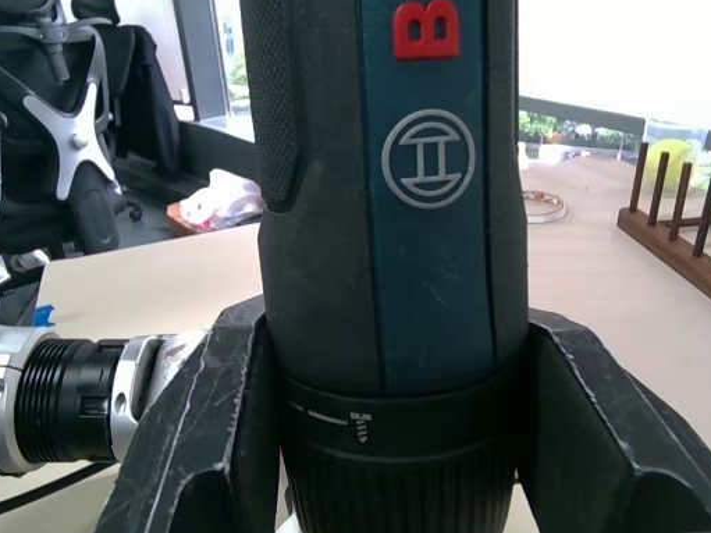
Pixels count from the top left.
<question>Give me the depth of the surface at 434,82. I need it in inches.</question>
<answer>Its depth is about 2.4 in.</answer>
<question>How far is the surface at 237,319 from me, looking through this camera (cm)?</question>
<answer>It's about 8.2 cm away.</answer>
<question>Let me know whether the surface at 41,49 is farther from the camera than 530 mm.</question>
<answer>Yes.</answer>
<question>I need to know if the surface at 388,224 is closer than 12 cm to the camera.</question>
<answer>Yes.</answer>
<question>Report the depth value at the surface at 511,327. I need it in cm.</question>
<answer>Maybe 7.4 cm.</answer>
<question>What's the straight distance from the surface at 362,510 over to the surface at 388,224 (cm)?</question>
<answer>Estimated: 4.2 cm.</answer>
